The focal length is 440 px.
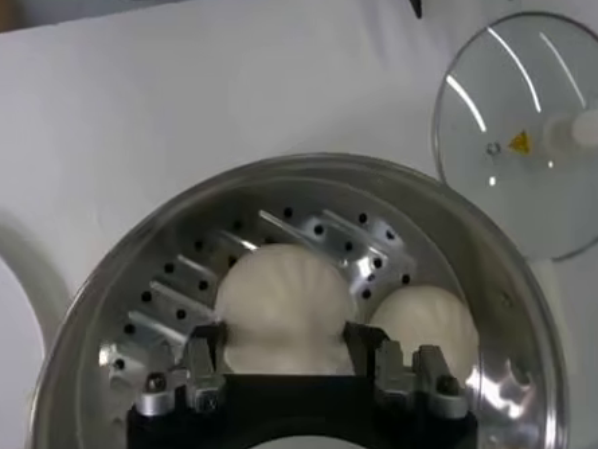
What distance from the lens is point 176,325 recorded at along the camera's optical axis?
27.7cm

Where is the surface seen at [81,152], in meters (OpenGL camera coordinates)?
(-0.203, 0.067, -0.395)

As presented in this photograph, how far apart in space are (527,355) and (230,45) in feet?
1.209

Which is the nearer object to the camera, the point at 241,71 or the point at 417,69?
the point at 241,71

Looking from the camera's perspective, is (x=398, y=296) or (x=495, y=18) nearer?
(x=398, y=296)

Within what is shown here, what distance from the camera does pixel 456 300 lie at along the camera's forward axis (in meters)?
0.299

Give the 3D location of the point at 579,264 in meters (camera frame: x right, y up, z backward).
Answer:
(0.343, -0.049, -0.563)

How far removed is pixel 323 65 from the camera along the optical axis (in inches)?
18.29

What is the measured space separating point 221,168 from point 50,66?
0.595 ft

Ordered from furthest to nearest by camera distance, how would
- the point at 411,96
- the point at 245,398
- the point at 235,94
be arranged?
1. the point at 411,96
2. the point at 235,94
3. the point at 245,398

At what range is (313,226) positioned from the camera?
30.1 centimetres

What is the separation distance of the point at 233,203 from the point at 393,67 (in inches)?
11.65

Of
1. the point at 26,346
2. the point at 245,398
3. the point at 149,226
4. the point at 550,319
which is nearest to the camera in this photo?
the point at 245,398

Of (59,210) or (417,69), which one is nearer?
(59,210)

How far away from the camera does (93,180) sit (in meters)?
0.398

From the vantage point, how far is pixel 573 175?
0.556 metres

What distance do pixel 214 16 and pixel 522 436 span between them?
1.424 feet

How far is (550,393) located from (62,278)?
0.390m

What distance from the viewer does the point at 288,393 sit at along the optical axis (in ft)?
0.510

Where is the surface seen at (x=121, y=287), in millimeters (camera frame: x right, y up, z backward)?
(-110, -39, -264)

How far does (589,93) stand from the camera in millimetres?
564

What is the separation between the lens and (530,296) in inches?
10.47

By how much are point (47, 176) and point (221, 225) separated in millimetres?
212
